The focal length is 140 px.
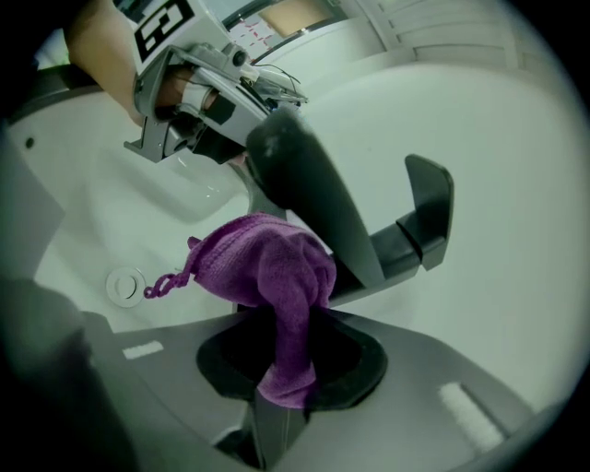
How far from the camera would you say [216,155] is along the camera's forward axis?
0.135 meters

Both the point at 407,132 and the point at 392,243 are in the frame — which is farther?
the point at 407,132

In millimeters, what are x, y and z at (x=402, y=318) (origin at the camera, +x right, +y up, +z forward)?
(143, -113, 144)

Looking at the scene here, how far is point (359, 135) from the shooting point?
0.336 m

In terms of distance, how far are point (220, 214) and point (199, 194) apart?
0.065m

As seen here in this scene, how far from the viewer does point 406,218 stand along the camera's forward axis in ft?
0.314

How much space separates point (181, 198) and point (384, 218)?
378mm

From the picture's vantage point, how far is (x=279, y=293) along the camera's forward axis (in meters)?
0.081

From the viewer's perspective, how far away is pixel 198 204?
25.1cm

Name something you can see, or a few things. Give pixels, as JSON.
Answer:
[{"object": "drain", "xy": [124, 284]}, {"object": "handle", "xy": [430, 207]}]

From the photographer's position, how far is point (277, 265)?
85 millimetres

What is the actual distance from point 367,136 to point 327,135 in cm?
19.3

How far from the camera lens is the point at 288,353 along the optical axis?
71 millimetres

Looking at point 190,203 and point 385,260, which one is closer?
point 385,260

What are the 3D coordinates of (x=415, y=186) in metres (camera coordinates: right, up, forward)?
(0.083, 0.034, 0.077)

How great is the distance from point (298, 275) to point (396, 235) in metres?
0.082

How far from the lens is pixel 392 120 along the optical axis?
0.963 ft
